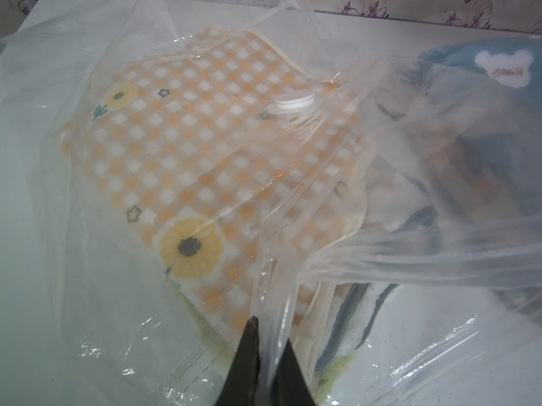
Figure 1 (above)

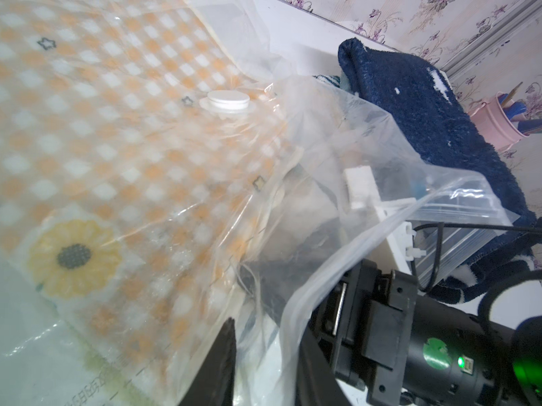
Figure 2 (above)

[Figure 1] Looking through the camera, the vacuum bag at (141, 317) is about 198 millimeters away.
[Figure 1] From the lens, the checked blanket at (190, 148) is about 202 millimeters away.
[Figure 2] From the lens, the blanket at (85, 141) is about 181 millimeters away.
